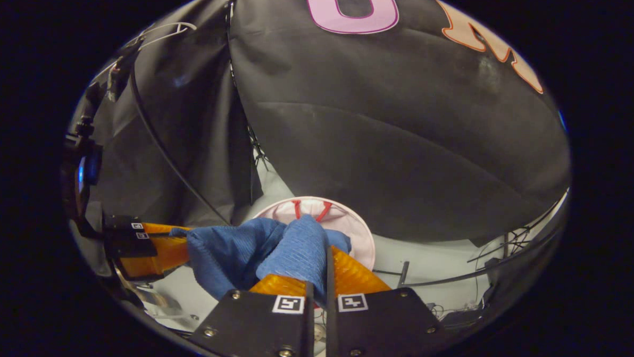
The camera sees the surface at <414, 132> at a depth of 36cm.
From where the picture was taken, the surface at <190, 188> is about 37cm away.
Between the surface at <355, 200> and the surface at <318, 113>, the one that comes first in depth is the surface at <318, 113>.
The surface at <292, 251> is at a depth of 12cm.
